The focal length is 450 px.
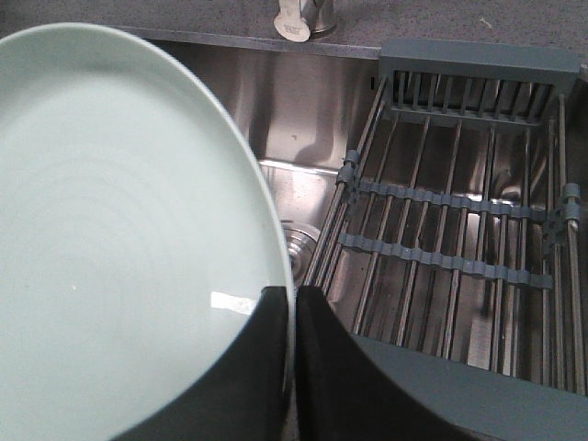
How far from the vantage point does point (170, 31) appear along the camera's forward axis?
1.974ft

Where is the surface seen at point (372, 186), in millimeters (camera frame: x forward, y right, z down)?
(477, 82, -23)

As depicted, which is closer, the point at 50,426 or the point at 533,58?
the point at 50,426

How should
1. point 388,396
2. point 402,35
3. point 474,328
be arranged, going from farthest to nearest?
point 402,35 > point 474,328 > point 388,396

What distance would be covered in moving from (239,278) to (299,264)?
39.5cm

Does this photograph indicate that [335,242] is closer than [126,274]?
No

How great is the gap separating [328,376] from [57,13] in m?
0.829

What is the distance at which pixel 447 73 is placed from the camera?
46.4 centimetres

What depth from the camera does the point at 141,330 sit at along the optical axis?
16.0 cm

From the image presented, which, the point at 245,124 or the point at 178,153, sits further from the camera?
the point at 245,124

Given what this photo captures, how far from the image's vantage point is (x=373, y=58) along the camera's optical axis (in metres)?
0.500

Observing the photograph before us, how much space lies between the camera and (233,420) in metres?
0.061

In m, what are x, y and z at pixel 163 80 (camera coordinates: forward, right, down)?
(0.158, -0.045, -0.044)

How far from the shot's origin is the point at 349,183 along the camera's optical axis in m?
0.388

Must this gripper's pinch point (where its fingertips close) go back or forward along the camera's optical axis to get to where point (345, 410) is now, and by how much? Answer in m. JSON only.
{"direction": "back", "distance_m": 0.055}

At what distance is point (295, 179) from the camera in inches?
24.74

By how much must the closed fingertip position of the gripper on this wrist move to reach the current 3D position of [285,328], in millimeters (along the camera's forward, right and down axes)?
(-26, -2, -5)

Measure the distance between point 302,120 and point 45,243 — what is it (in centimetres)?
44.9

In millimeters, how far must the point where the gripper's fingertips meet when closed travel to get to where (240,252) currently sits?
40

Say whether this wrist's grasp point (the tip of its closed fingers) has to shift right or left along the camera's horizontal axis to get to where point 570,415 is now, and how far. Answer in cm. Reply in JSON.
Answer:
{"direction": "right", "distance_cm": 14.6}

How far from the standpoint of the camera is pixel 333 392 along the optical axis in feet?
0.231

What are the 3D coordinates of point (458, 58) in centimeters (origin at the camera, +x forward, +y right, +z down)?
(45.0, 16.2, -14.8)

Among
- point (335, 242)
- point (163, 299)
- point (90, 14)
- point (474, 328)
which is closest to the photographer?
point (163, 299)

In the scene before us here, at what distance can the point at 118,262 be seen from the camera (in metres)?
0.165

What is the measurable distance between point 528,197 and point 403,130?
15.4 cm

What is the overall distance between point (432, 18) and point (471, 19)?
0.136 feet

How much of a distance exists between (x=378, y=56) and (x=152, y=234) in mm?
403
